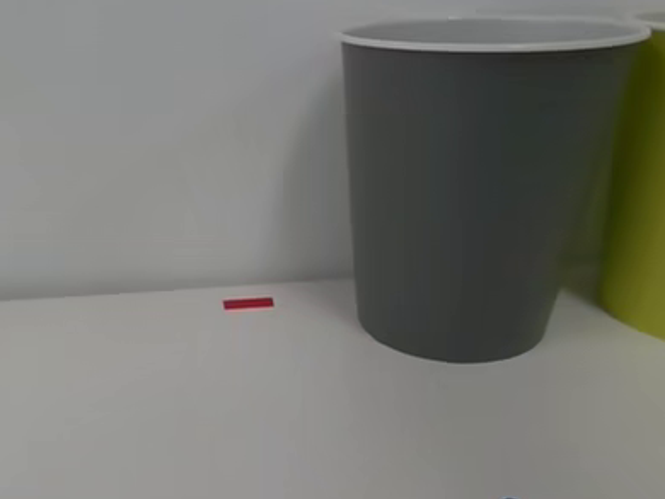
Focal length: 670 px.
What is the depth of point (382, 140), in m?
0.45
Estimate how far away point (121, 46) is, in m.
0.56
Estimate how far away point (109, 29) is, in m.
0.55
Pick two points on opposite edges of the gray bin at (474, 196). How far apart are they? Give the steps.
Physical span ~ 27.8 cm
Edge pixels: (495, 18), (510, 358)
Span in the image = sqrt((510 - 495)**2 + (358 - 18)**2) = 340 px
